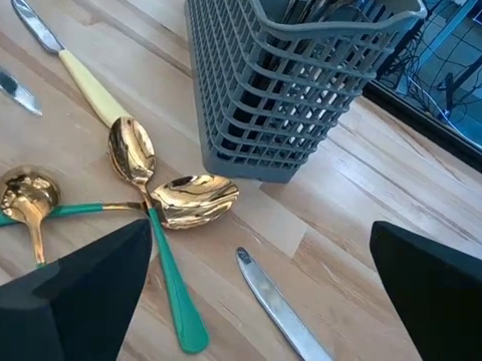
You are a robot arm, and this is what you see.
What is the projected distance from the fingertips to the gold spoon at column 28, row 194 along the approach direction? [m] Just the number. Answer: 0.088
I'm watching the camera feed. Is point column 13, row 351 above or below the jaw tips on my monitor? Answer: below
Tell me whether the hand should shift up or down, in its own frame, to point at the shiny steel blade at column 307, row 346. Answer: down
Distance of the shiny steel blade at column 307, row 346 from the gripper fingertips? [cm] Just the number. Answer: 13.8
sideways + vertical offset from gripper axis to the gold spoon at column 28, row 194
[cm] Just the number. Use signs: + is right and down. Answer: -13.7, 2.4
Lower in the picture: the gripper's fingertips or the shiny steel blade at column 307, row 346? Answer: the shiny steel blade at column 307, row 346
